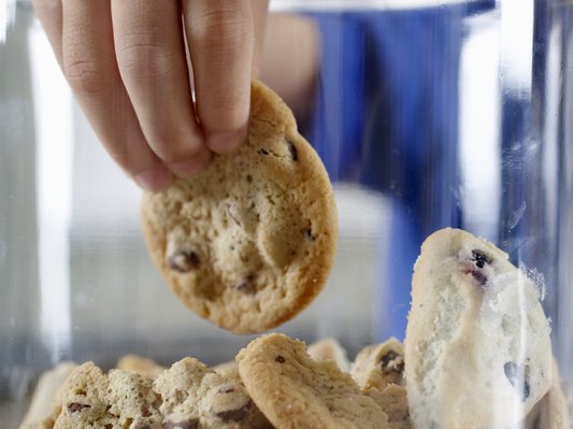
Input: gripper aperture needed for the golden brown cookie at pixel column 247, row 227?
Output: 54 mm
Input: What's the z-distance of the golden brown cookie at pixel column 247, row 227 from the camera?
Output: 339 mm
